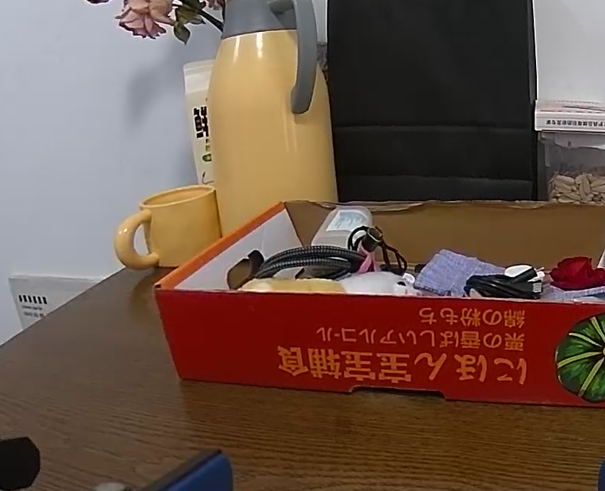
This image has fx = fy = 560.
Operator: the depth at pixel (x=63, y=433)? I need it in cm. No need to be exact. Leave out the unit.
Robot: 35
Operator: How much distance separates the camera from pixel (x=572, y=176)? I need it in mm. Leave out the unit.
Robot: 578
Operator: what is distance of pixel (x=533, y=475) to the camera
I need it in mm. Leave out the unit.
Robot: 246
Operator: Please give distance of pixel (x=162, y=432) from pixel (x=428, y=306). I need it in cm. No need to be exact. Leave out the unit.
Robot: 18
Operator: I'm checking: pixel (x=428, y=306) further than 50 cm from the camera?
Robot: no
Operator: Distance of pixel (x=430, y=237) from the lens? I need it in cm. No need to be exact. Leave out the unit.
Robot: 53
